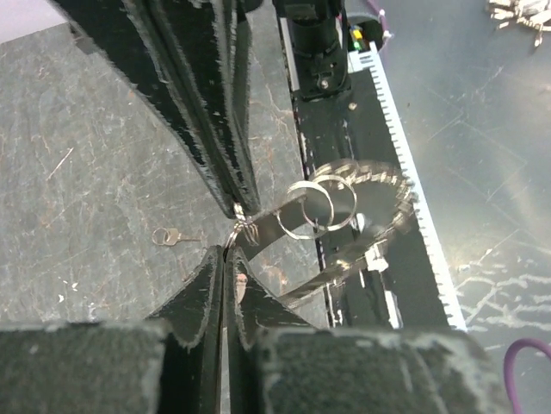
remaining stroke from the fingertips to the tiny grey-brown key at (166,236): 21.1 centimeters
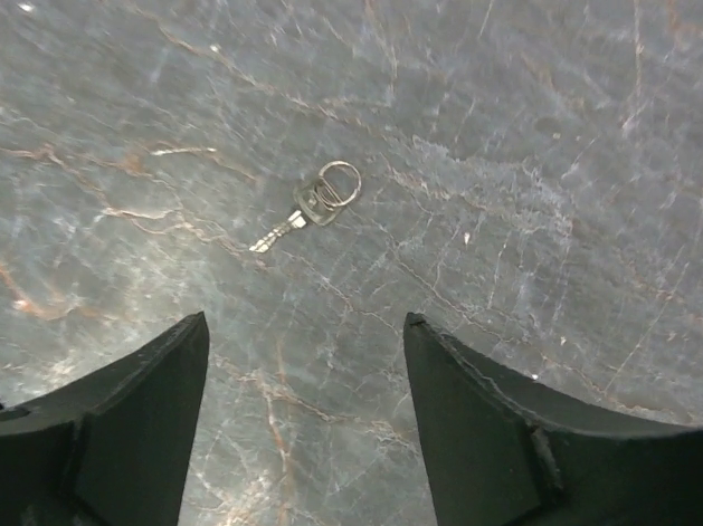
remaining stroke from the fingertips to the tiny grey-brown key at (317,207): 10.3 centimeters
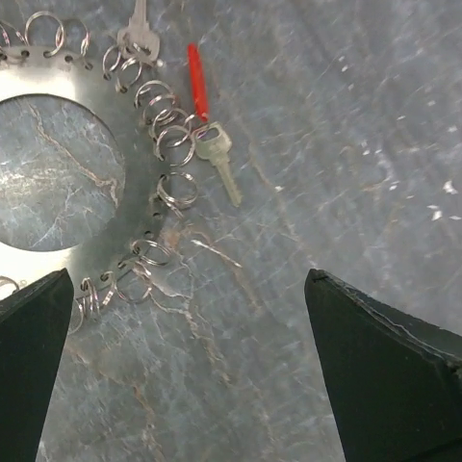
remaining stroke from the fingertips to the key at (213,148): 11.8 centimeters
